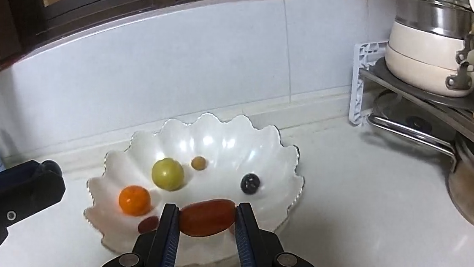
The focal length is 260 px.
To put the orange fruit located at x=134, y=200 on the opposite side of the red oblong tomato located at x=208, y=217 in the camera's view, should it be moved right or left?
right

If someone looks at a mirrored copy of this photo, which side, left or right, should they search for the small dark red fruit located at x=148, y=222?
right

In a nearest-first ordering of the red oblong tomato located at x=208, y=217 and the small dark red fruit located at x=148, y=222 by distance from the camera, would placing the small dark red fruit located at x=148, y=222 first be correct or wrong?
wrong

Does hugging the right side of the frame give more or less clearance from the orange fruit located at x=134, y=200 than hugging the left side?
more

